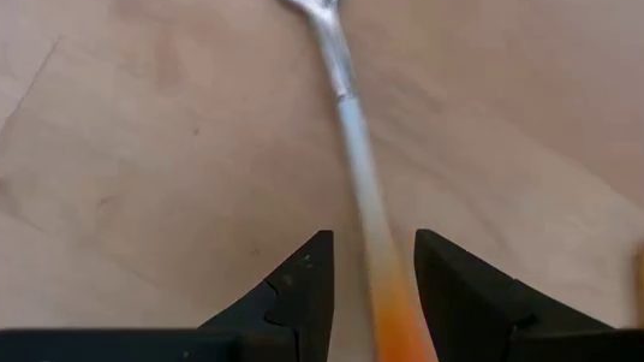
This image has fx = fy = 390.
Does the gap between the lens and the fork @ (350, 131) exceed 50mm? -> yes
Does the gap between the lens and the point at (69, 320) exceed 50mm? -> yes
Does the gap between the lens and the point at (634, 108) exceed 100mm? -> yes
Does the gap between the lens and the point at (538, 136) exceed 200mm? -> no
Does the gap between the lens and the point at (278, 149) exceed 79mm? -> yes
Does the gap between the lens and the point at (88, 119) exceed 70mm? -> yes
